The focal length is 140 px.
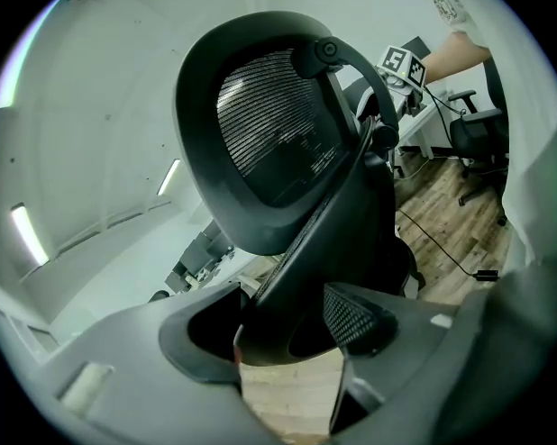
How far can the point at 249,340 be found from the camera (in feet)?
0.251

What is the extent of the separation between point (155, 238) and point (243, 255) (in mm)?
3165

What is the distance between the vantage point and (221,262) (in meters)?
1.523

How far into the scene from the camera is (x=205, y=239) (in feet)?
5.437

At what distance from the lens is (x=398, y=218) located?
3.392ft

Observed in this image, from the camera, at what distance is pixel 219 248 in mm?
1565

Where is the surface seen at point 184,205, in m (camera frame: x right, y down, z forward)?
(-2.992, -0.521, 3.818)

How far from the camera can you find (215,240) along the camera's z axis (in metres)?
1.520

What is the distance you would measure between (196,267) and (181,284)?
25.57 inches

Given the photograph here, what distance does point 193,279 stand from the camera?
5.143 feet

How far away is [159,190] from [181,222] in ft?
4.640

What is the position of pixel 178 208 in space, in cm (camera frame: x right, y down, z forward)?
(-324.4, -44.5, 386.0)

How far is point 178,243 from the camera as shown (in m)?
3.131

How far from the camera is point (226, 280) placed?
1.075m

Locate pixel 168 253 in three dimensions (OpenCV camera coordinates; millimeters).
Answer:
(-2668, 769, 2771)
